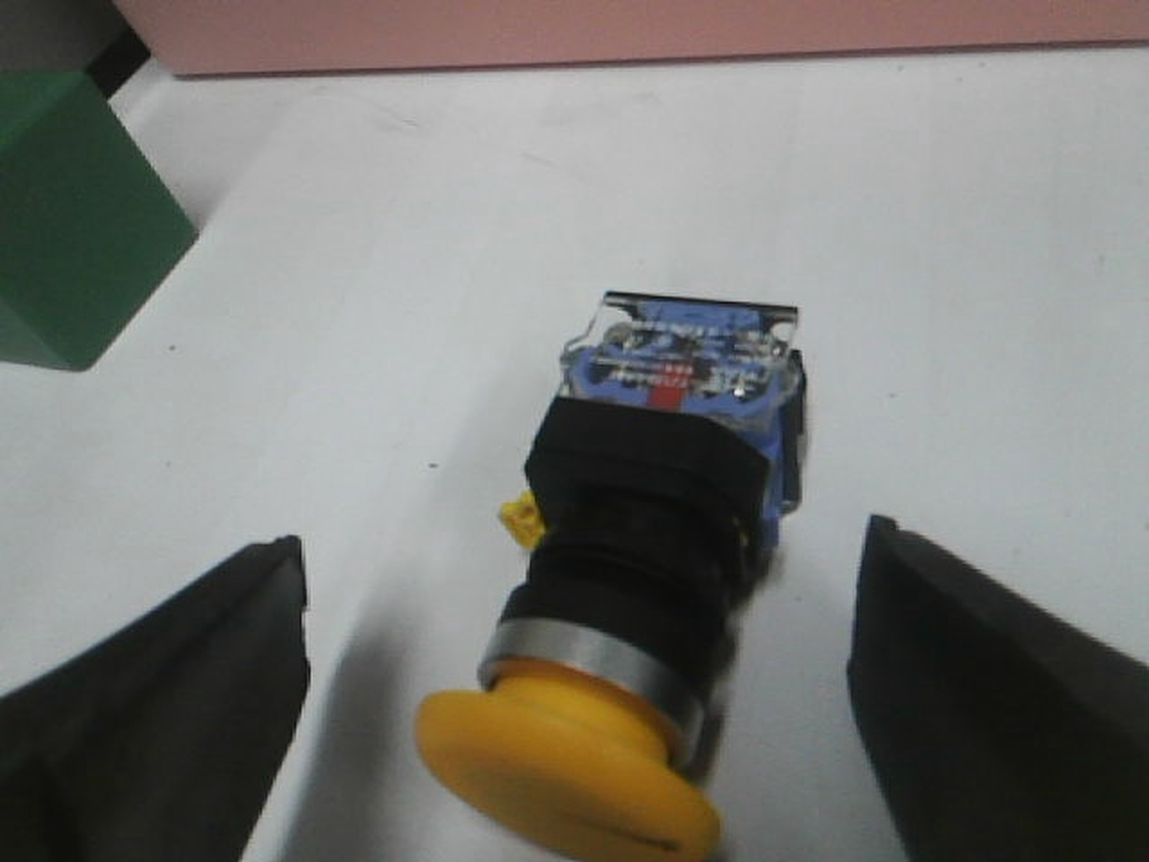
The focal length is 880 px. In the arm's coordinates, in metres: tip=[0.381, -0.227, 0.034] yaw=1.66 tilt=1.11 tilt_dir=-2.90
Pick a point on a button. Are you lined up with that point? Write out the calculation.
Button: pixel (629, 593)
Spot straight below the gripper: (572, 646)
Offset right in the picture ≈ 0.010 m
Offset up in the picture ≈ 0.000 m
Picture right, in the arm's axes = (cos(yaw), sin(yaw)) = (cos(1.66), sin(1.66)) = (-0.089, 0.996)
Picture up, in the arm's axes = (-sin(yaw), cos(yaw)) = (-0.996, -0.089)
Move = offset right × picture right + offset up × picture up = 0.010 × (-0.089, 0.996) + 0.000 × (-0.996, -0.089) = (-0.001, 0.010) m
New position = tip + move = (0.381, -0.227) + (-0.001, 0.010) = (0.380, -0.217) m
Distance to move = √((-0.001)² + 0.010²) = 0.010 m
Lined up (within 0.02 m)? 0.010 < 0.02, so yes
